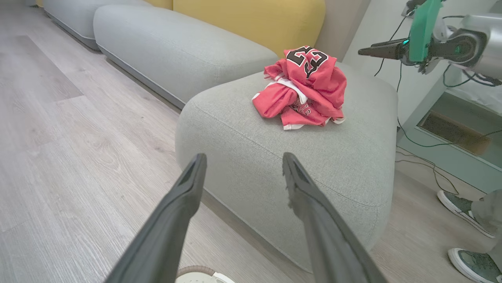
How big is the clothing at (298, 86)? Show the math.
True span ≈ 19.7 cm
Edges: (260, 91), (346, 82)
Span in the image = √((346 - 260)² + (91 - 82)²) = 86 px
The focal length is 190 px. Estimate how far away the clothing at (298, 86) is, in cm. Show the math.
Distance from the camera = focal length · true span / span in the image = 190 · 19.7 / 86 = 43.5 cm
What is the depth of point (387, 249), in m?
0.64
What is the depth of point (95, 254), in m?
0.46
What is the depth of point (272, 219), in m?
0.43
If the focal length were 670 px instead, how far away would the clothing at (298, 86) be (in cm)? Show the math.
Distance from the camera = focal length · true span / span in the image = 670 · 19.7 / 86 = 153.5 cm
